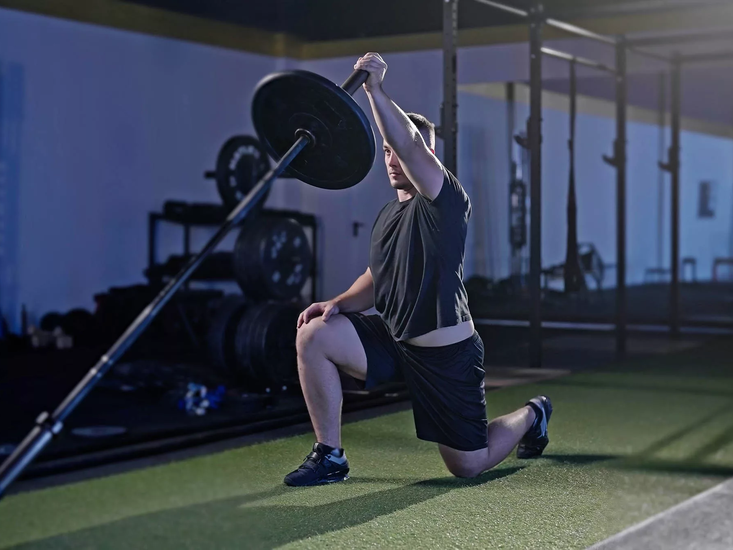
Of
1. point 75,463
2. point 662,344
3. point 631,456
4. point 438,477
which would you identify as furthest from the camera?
point 662,344

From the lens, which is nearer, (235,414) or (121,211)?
(235,414)

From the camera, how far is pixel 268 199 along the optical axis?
9.08 meters

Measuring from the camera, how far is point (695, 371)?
483 cm

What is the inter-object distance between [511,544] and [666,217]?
600 inches

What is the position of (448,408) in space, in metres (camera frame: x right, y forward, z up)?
(0.08, 0.92, -0.13)

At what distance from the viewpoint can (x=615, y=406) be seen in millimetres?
2161

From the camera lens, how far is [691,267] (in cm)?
1574

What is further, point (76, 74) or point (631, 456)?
point (76, 74)

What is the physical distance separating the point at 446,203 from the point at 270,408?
14.0 inches

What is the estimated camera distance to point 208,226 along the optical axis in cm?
864

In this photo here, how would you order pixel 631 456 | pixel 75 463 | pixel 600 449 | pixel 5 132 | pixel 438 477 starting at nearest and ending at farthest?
pixel 438 477 < pixel 600 449 < pixel 631 456 < pixel 75 463 < pixel 5 132

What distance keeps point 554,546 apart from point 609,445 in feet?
0.77

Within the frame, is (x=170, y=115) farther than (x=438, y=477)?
Yes

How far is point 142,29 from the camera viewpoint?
8485 mm

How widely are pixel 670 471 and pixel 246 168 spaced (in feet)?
10.3

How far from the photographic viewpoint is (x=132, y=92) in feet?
27.9

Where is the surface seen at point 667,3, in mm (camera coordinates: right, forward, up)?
(403, 1266, 363)

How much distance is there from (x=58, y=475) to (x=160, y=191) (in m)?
6.05

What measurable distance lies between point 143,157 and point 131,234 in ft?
2.40

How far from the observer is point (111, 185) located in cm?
841

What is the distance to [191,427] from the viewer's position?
363cm

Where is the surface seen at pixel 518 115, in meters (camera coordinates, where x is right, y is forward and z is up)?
(1.80, 11.19, 1.89)
